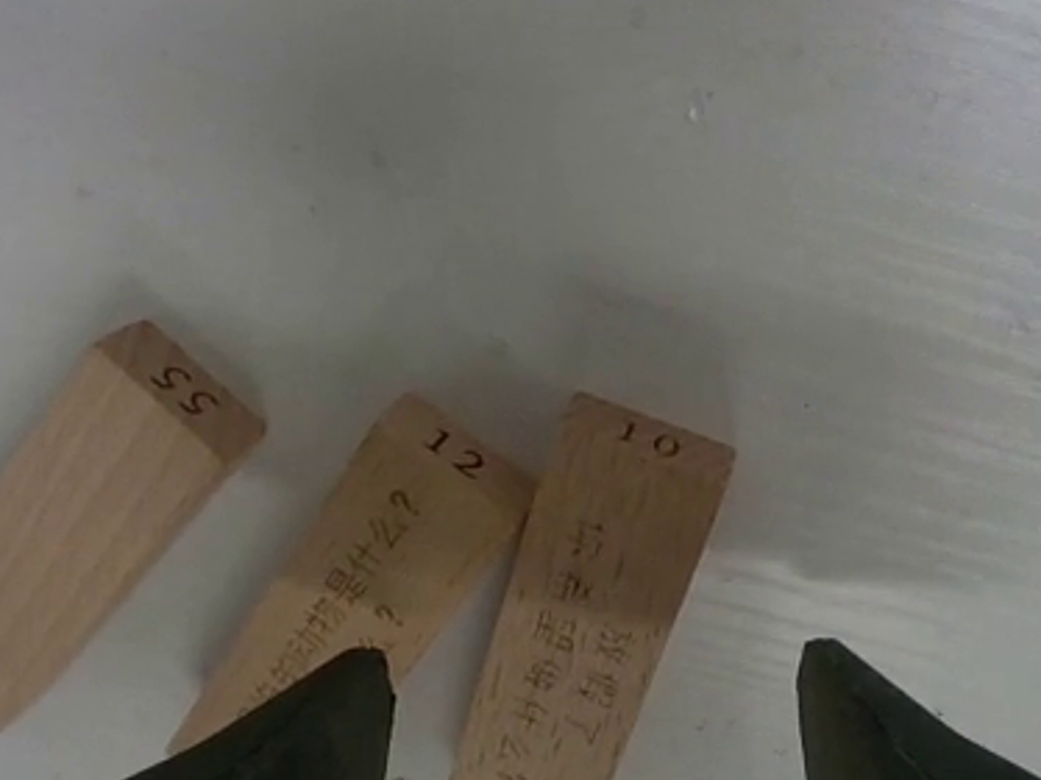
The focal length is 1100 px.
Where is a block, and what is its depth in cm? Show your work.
Location: (140, 438)
Opposite edges: (4, 471), (136, 583)
Size in the image = sqrt((136 - 4)^2 + (583 - 471)^2) = 173 px
Real size: about 2.5 cm
Depth = focal length * real size / size in the image = 1100 * 2.5 / 173 = 15.9 cm
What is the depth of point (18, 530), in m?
0.168
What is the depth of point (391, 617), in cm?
16.3
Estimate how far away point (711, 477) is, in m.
0.149
